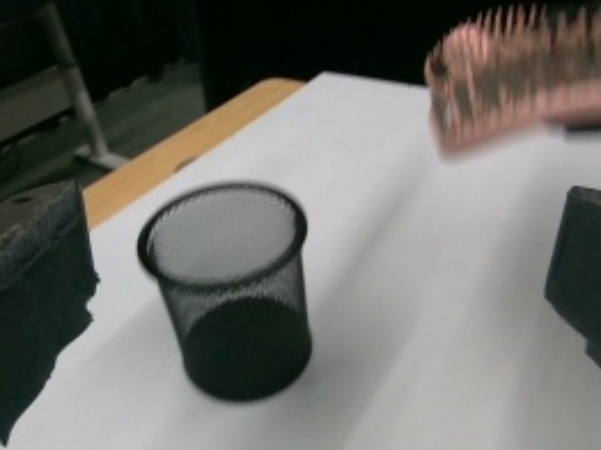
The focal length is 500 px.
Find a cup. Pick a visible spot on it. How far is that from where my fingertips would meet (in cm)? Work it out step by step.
Where the fingertips would meet: pixel (329, 234), depth ≈ 11.2 cm
Cup: pixel (221, 239), depth ≈ 30.8 cm
Ahead = object depth - fingertip depth = 30.8 - 11.2 = 19.6 cm
Right of the fingertips ≈ -4.9 cm
Down from the fingertips ≈ 0.7 cm
Distance = √(ahead² + right² + down²) = √(19.6² + (-4.9)² + 0.7²) = 20.2 cm
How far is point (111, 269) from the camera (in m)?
0.400
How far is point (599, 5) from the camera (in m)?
0.187
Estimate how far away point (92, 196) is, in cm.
52.5
